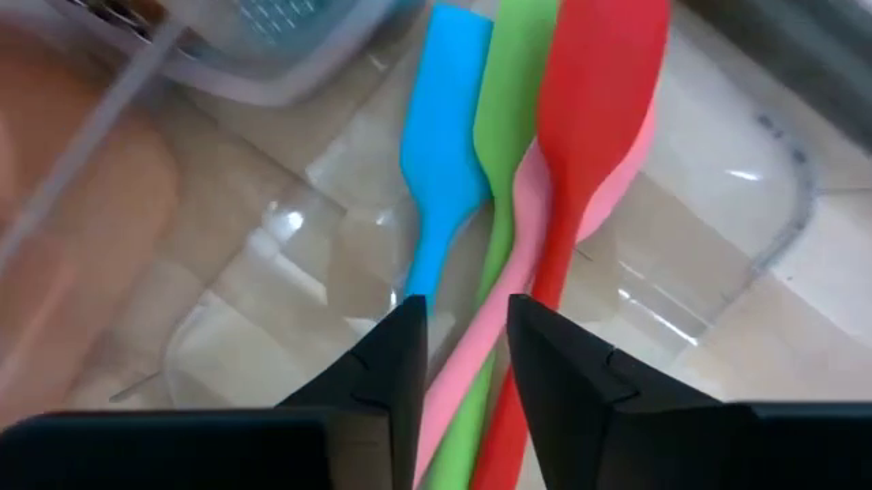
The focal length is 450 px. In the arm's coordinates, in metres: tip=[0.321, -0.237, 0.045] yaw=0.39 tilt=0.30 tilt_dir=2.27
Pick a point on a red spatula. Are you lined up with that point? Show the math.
Red spatula: at (609, 34)
Going straight down, the gripper lands at: (478, 287)
Gap right in the picture ≈ 0.037 m
Gap up in the picture ≈ 0.076 m
Picture right, in the arm's axes = (cos(yaw), sin(yaw)) = (cos(0.39), sin(0.39)) = (0.925, 0.380)
Picture up, in the arm's axes = (-sin(yaw), cos(yaw)) = (-0.380, 0.925)
Move = gap right × picture right + gap up × picture up = 0.037 × (0.925, 0.380) + 0.076 × (-0.380, 0.925) = (0.005, 0.084) m
New position = tip + move = (0.321, -0.237) + (0.005, 0.084) = (0.326, -0.153) m
Length of the move = √(0.005² + 0.084²) = 0.084 m
Lined up (within 0.02 m)? 0.084 ≥ 0.02, so no
